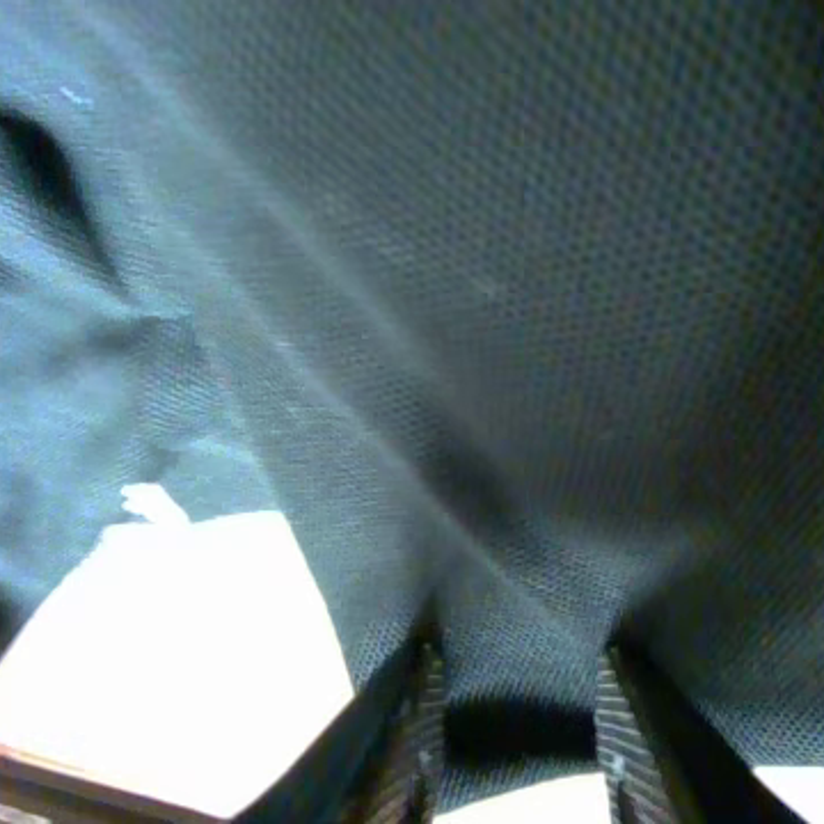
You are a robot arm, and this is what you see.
If the gripper were to line up with the black fabric at (715, 307), would it shift left or right? Right
wrist view, fingers at the black fabric at (715, 307), up or down? Up
